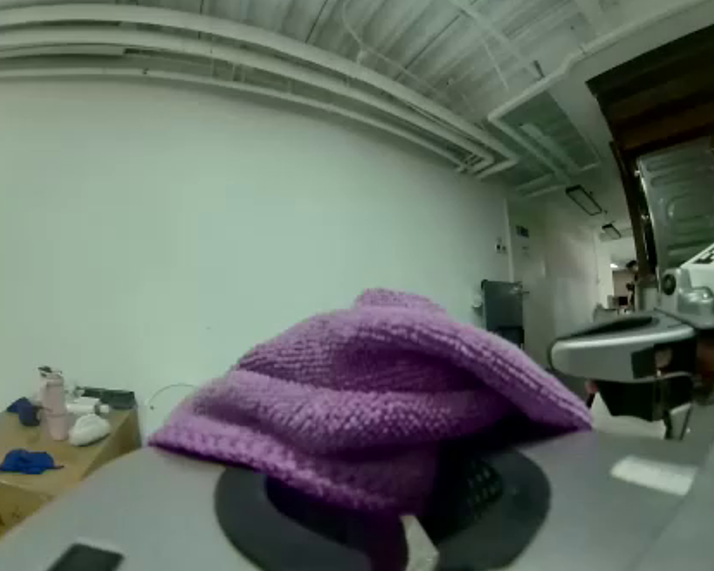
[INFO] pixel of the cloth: (366, 394)
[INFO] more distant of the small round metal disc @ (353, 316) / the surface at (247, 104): Not in view
